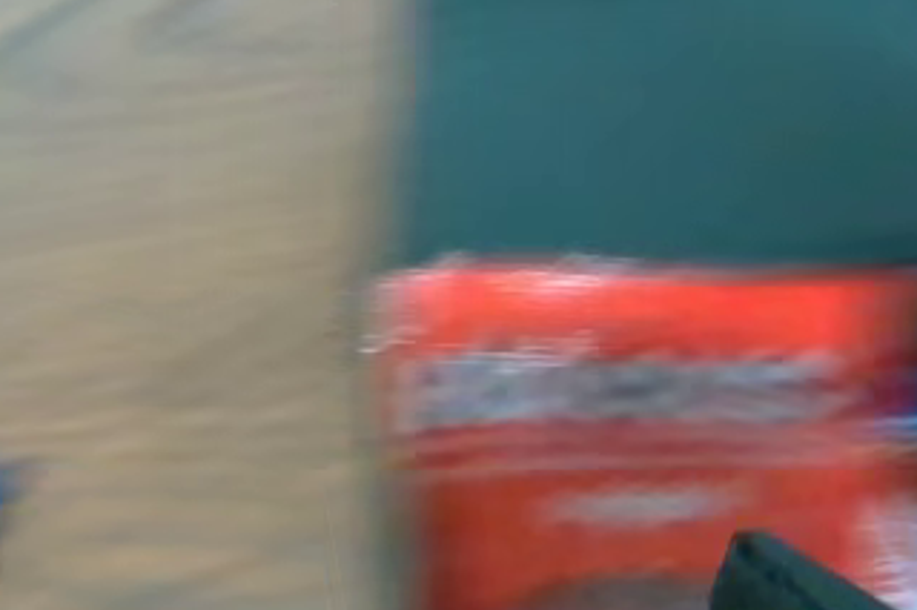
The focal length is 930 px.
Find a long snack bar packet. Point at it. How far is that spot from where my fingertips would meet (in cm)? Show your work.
Where the fingertips would meet: pixel (321, 583), depth ≈ 9.5 cm
Long snack bar packet: pixel (640, 410), depth ≈ 20.6 cm
Ahead = object depth − fingertip depth = 20.6 − 9.5 = 11.1 cm
Right of the fingertips ≈ 6.9 cm
Down from the fingertips ≈ 0.1 cm
Distance = √(ahead² + right² + down²) = √(11.1² + 6.9² + 0.1²) = 13.1 cm
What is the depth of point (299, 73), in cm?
38.1
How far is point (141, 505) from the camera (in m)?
0.311
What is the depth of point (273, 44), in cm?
39.3
